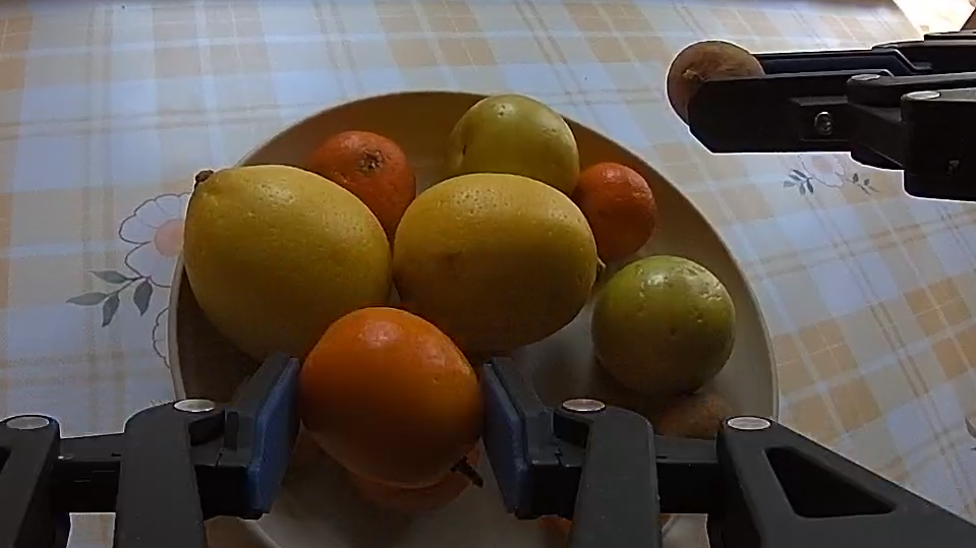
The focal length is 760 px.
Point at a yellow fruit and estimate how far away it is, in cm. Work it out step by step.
Position in the image: (284, 250)
Endpoints: (184, 265), (388, 255)
Apparent span = √((388 − 184)² + (265 − 255)²) = 204 px
Physical span ≈ 5.5 cm
Distance = focal length × physical span / apparent span = 760 × 5.5 / 204 = 20.5 cm
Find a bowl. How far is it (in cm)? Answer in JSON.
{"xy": [324, 530], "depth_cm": 18.8}
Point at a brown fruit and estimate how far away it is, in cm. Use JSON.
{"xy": [702, 62], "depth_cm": 18.7}
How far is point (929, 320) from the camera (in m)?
0.292
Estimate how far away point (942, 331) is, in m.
0.289
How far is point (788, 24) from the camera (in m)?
0.432
